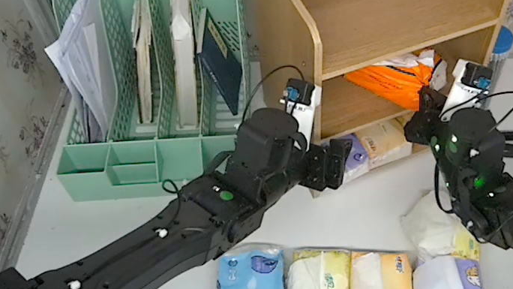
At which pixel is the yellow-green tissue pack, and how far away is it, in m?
(316, 280), 0.847 m
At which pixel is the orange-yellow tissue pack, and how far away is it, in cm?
(380, 285), 84.1 cm
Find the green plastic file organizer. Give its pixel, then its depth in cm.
(142, 55), 97.2 cm
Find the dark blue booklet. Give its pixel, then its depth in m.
(220, 68), 1.041 m
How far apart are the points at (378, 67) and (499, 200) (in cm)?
30.0
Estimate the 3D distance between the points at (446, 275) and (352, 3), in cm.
44.3
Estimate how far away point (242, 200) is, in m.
0.623
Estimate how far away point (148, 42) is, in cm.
96.0
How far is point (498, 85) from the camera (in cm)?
108.2
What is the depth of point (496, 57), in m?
0.990
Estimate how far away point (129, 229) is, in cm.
53.5
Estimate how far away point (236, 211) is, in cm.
59.5
